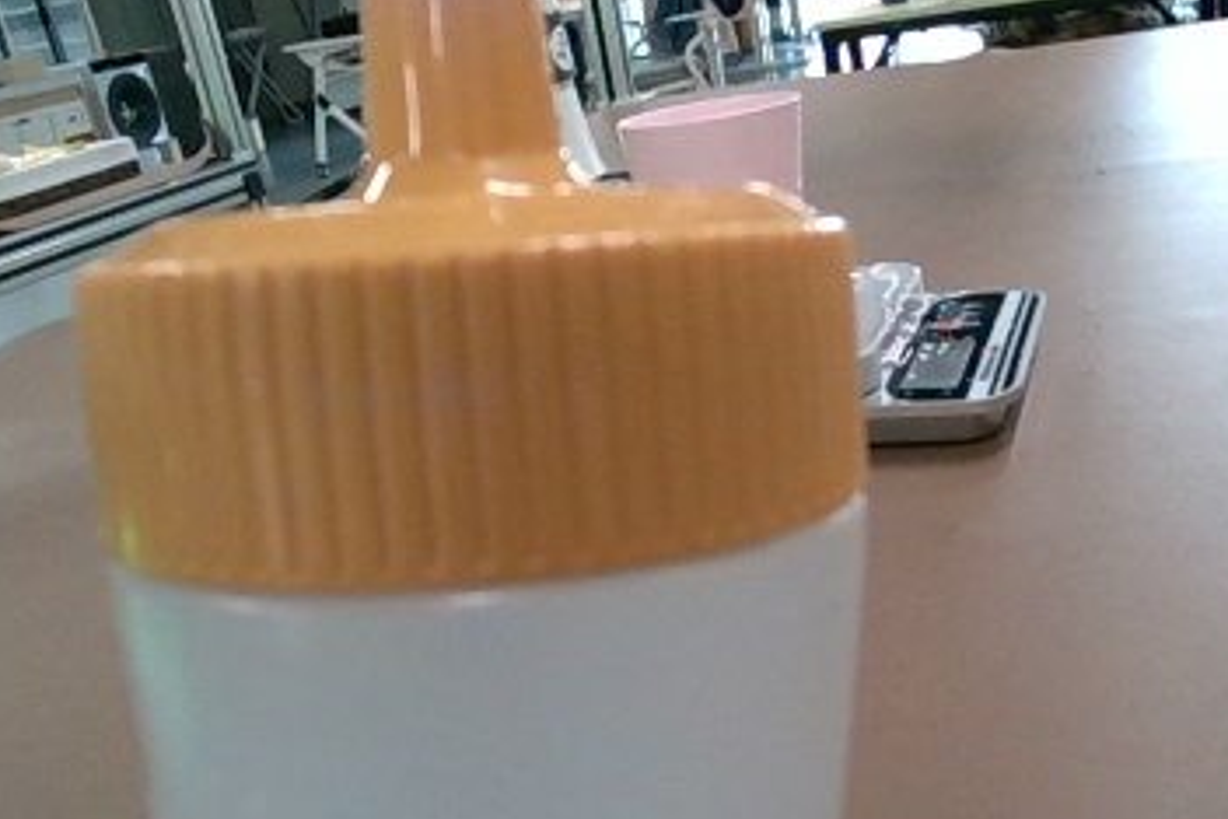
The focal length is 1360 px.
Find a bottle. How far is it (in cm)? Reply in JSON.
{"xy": [477, 456], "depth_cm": 7.2}
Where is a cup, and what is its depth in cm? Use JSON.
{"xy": [739, 134], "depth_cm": 52.6}
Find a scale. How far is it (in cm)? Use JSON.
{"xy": [942, 358], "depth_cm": 53.5}
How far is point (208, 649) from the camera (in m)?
0.077
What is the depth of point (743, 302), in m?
0.076
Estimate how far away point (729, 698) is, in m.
0.080
